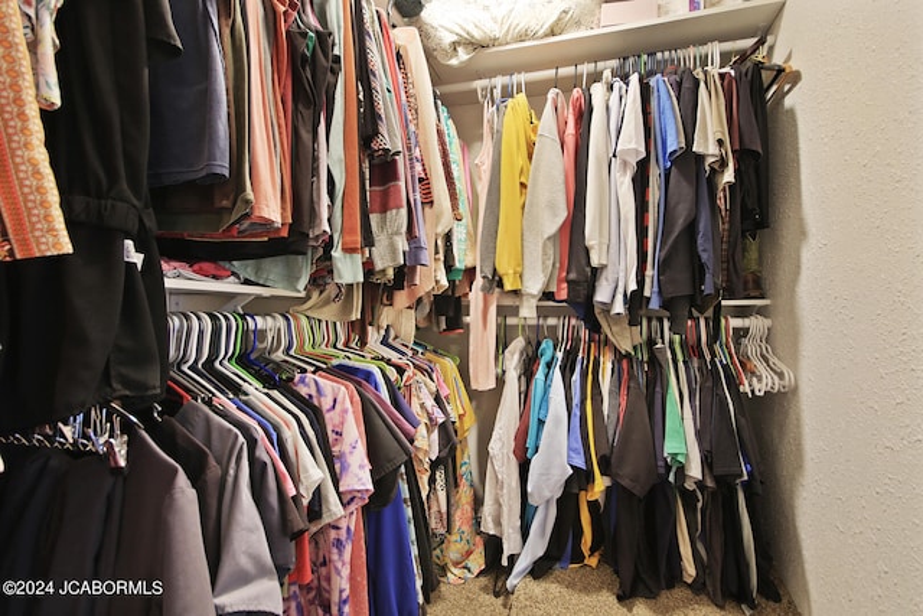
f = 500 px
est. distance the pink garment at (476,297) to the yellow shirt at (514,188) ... 1.4 ft
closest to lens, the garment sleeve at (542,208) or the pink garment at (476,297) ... The garment sleeve
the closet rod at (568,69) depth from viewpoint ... 6.0 ft
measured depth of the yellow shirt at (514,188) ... 5.4 ft
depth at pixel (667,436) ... 5.2 ft
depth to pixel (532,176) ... 5.3 ft
